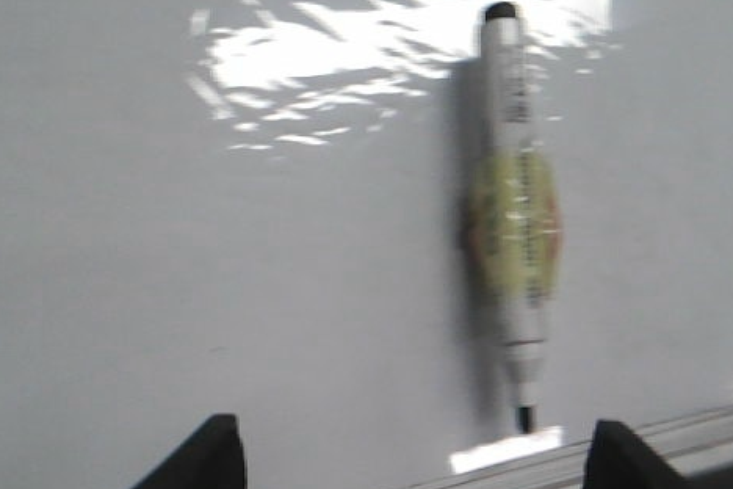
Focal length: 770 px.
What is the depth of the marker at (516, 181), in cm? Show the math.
Physical span: about 12.7 cm
Endpoints: (516, 8), (516, 406)
Span in the image = 406 - 8 = 398 px
Distance from the camera = focal length * physical span / span in the image = 770 * 12.7 / 398 = 24.6 cm
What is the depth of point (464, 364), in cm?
24.2
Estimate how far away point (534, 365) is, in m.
0.223
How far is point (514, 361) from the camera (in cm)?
22.4
